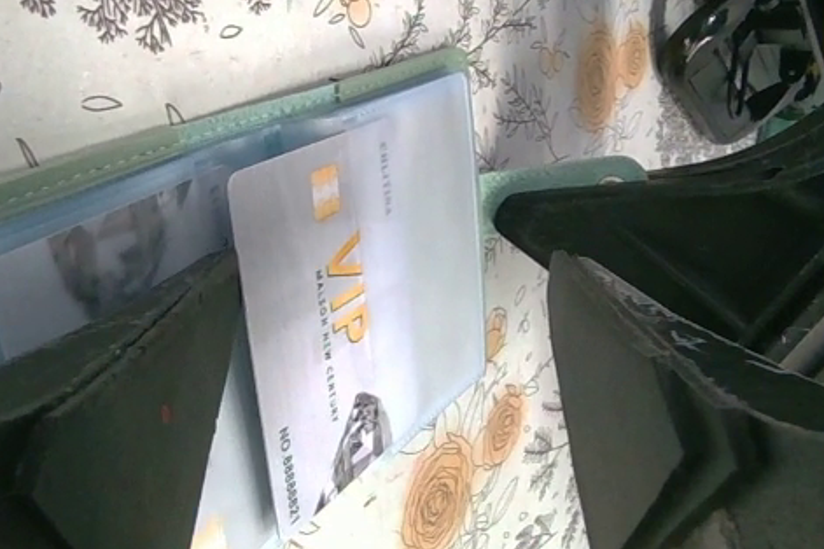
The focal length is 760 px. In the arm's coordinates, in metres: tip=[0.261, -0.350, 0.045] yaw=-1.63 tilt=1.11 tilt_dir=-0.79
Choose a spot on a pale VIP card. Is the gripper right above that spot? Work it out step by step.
Pale VIP card: at (317, 207)
Going straight down, the gripper lands at: (303, 255)
Gap right in the picture ≈ 0.005 m
Gap up in the picture ≈ 0.010 m
Picture right, in the arm's axes = (cos(yaw), sin(yaw)) = (cos(-1.63), sin(-1.63)) = (-0.059, -0.998)
Picture up, in the arm's axes = (-sin(yaw), cos(yaw)) = (0.998, -0.059)
Move = gap right * picture right + gap up * picture up = 0.005 * (-0.059, -0.998) + 0.010 * (0.998, -0.059) = (0.010, -0.006) m
Target = tip + move = (0.261, -0.350) + (0.010, -0.006) = (0.271, -0.356) m
Distance to move = sqrt(0.010^2 + (-0.006)^2) = 0.012 m
Lined up (within 0.02 m)? 0.012 < 0.02, so yes
